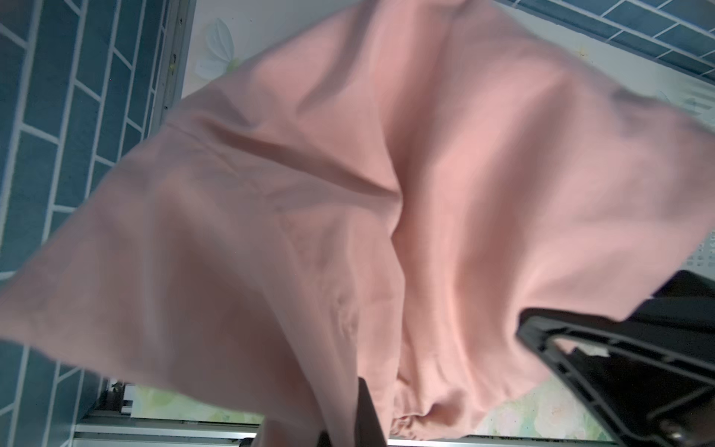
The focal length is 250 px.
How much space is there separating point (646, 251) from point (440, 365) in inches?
4.15

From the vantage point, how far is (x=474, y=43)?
0.11 meters

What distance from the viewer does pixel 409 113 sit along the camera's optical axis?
11.9 centimetres

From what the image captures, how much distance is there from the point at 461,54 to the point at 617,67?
68.8 cm

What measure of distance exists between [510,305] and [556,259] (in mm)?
27

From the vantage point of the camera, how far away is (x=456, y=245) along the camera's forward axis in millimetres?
128

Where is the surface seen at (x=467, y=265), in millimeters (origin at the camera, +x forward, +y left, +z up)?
(131, -62, -11)

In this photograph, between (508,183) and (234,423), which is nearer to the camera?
(508,183)

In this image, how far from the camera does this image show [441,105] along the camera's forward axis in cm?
11.2

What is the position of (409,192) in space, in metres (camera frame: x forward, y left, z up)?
(0.119, -0.029, 0.022)

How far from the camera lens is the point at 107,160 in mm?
337

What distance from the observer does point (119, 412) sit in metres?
0.35

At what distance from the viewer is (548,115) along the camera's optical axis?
10.6cm

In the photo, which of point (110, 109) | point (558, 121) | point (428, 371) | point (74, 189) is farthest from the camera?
point (110, 109)

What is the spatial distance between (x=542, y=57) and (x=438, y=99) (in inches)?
1.70

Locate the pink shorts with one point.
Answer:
[387, 192]

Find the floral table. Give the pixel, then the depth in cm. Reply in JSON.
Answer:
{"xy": [542, 419], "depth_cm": 47.9}

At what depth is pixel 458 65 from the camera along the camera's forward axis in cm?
11.0

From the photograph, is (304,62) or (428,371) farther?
(428,371)
